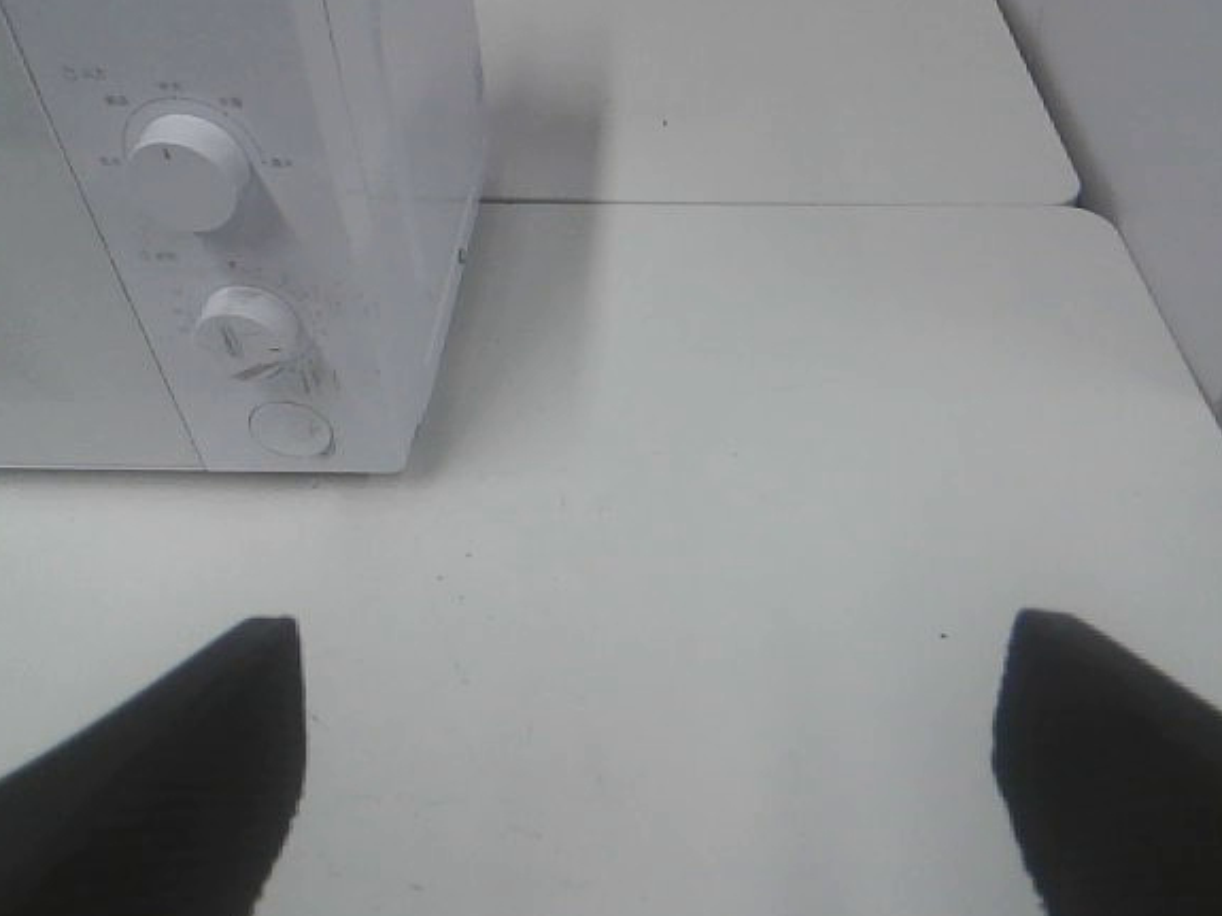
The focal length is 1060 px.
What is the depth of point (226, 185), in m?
0.360
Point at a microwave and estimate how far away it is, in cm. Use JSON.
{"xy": [230, 145], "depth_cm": 36.3}
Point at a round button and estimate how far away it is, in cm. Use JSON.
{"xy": [285, 428], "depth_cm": 46.6}
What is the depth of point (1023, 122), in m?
0.732
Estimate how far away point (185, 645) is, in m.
0.445
